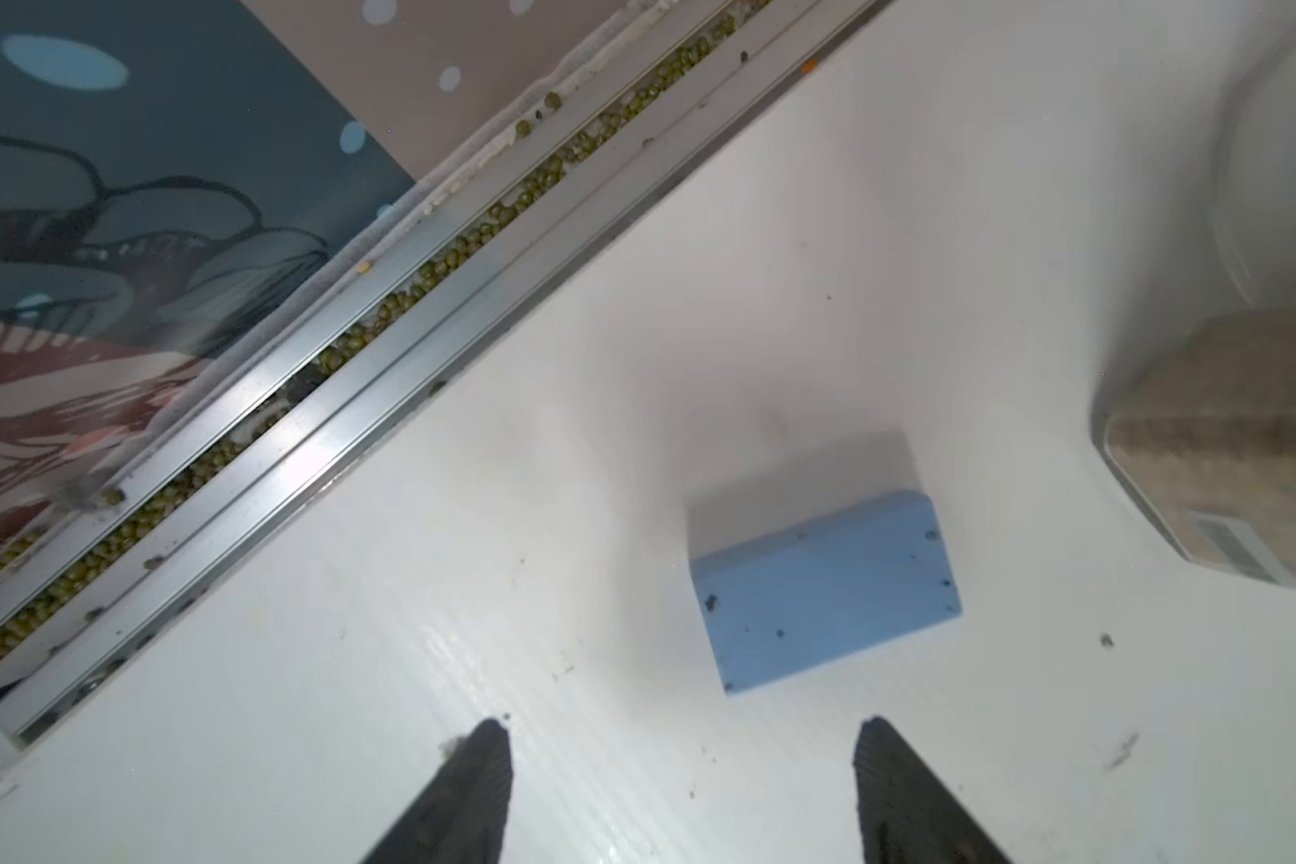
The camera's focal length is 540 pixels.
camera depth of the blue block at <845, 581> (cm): 12.8
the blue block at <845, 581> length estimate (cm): 6.0
